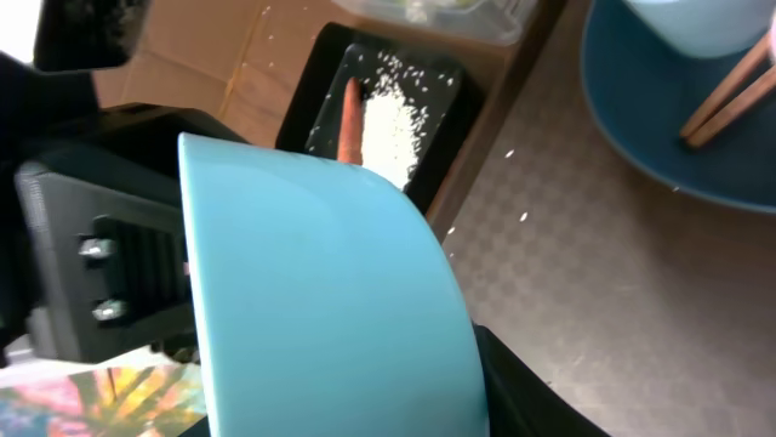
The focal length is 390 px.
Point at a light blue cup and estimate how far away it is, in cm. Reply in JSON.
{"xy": [337, 346], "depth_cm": 6.2}
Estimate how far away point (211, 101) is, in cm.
79.3
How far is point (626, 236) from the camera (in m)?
0.244
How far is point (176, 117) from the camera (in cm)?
15.8
